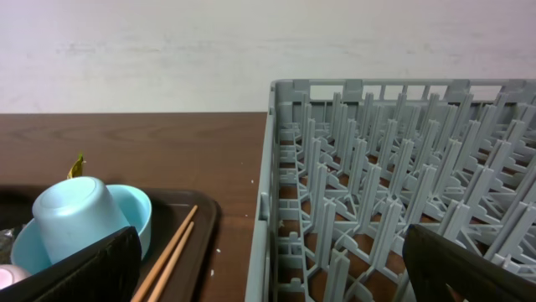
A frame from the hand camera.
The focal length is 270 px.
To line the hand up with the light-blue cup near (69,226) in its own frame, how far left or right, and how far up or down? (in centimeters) In the gripper's frame, pointing the fingers straight at the light-blue cup near (69,226) calls for a shift of 16.6 centimeters to the left and 8.2 centimeters down.
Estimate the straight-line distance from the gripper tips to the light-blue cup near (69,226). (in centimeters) 21.3 centimeters in a straight line.
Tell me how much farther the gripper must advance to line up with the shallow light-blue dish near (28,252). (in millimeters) Around 114 millimeters forward.
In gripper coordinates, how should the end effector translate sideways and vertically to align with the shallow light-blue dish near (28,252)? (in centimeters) Move the gripper 21.9 centimeters to the left and 11.8 centimeters down.
